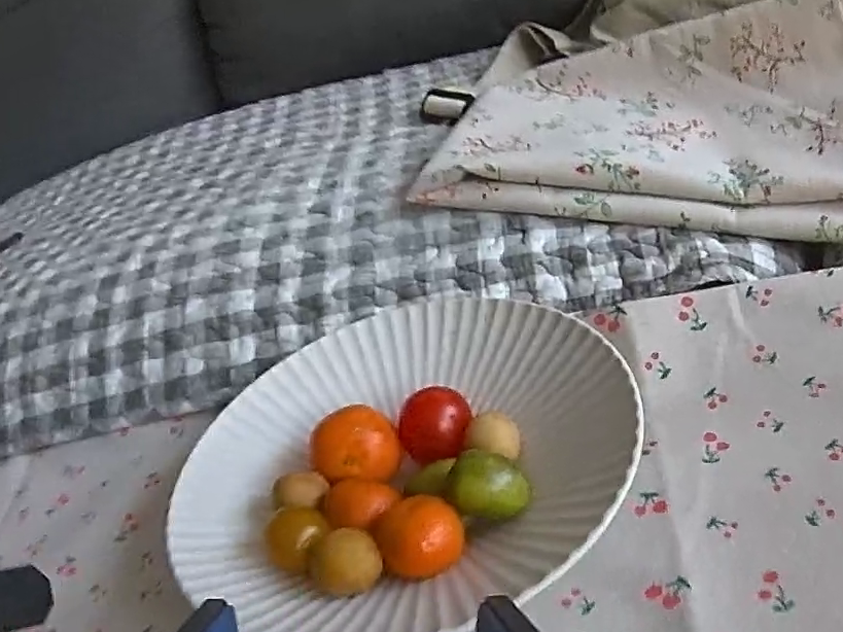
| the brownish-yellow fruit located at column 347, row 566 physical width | 1.1 inches |
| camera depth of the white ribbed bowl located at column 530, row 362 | 14.2 inches |
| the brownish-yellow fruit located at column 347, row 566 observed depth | 11.6 inches |
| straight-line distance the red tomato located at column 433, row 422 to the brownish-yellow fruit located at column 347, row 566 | 3.3 inches |
